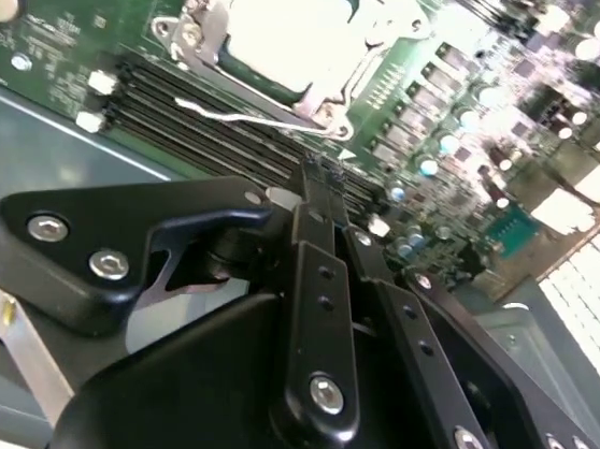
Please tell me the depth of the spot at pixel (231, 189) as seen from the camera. That's 11.0 cm.
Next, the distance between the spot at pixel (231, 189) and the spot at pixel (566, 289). 17.0 cm
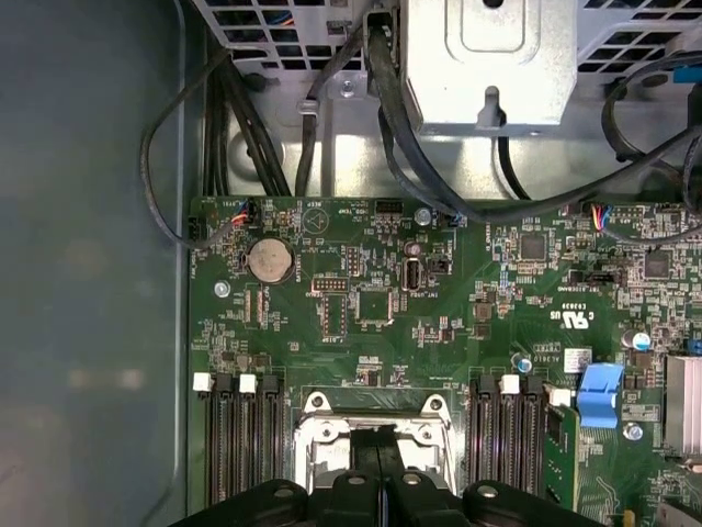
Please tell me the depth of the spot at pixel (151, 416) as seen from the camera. That's 17.8 cm.
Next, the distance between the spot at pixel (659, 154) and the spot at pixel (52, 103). 22.1 cm
